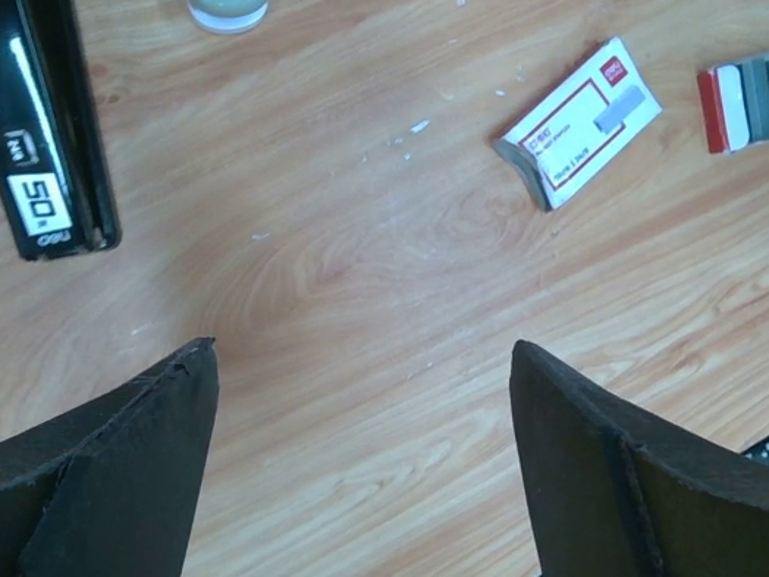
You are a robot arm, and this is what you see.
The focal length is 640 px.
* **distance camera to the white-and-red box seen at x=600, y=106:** 26.6 cm
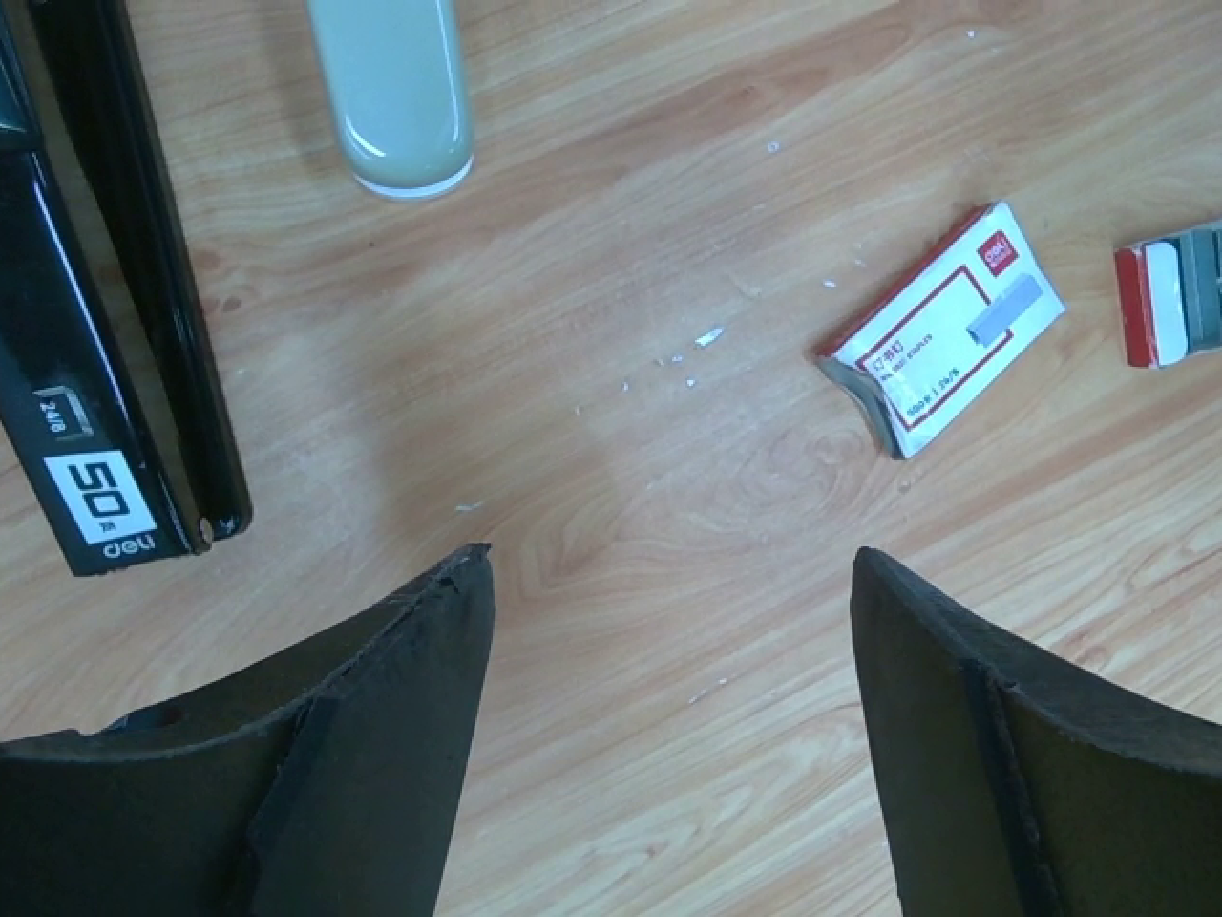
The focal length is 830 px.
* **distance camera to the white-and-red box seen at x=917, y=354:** 23.1 cm
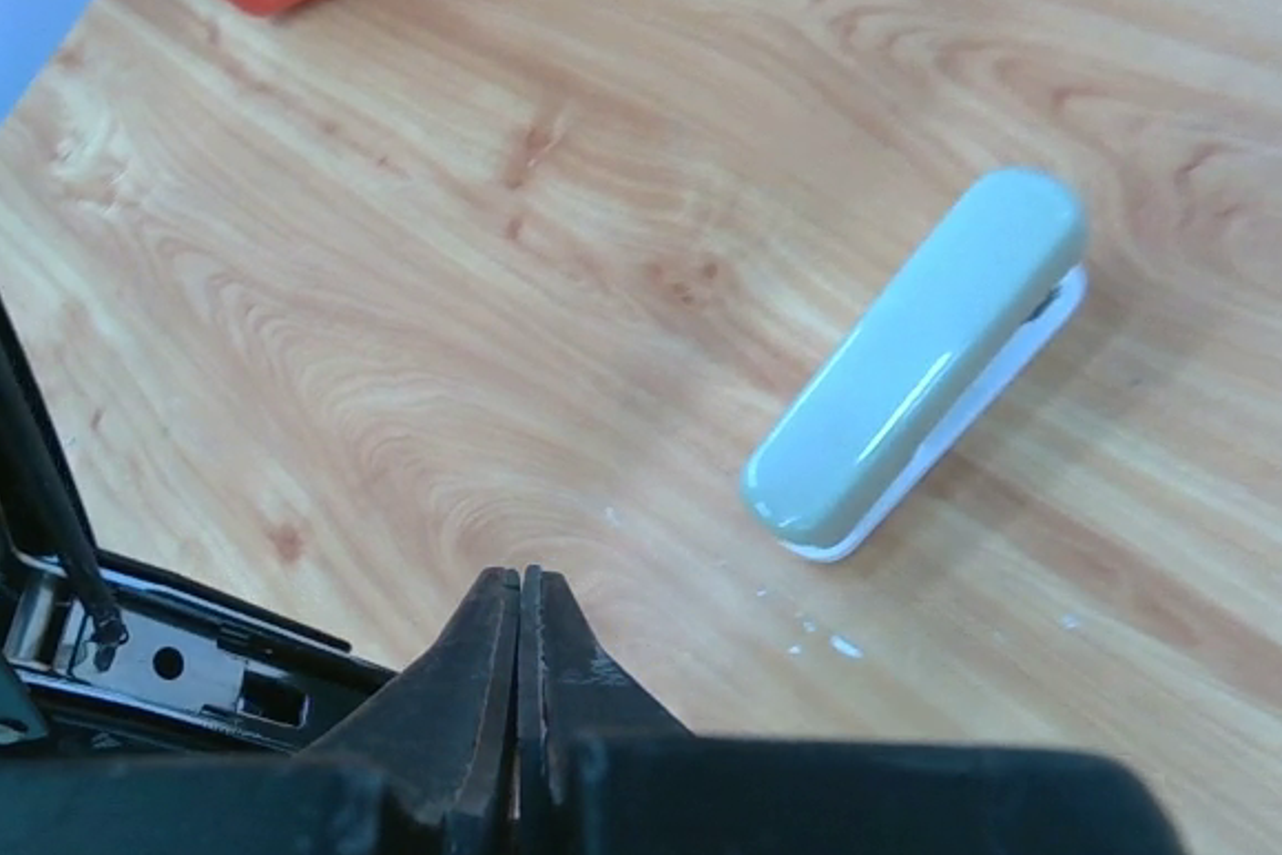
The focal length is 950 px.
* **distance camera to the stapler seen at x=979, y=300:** 21.8 cm
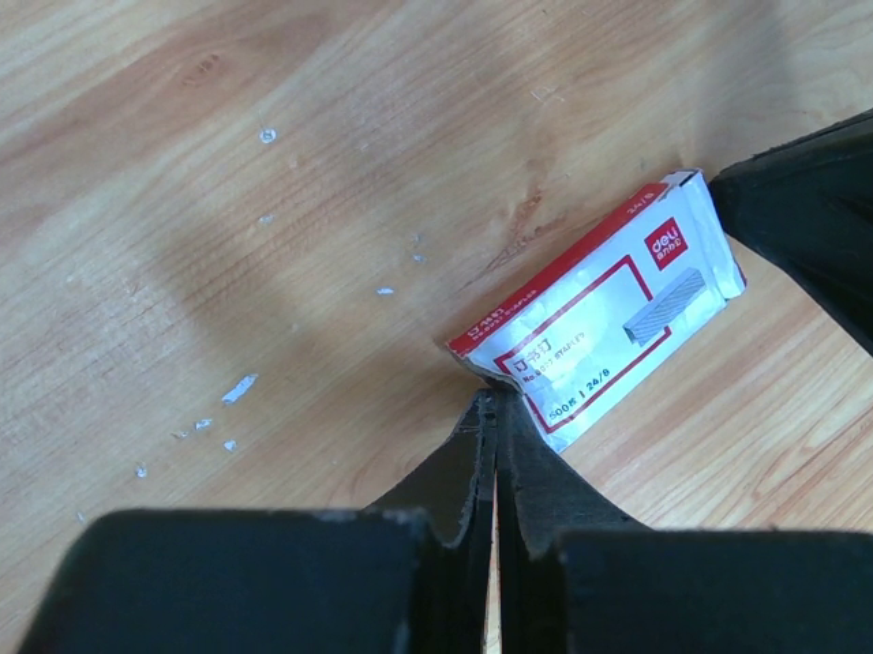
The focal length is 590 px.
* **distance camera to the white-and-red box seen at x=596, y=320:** 14.5 cm
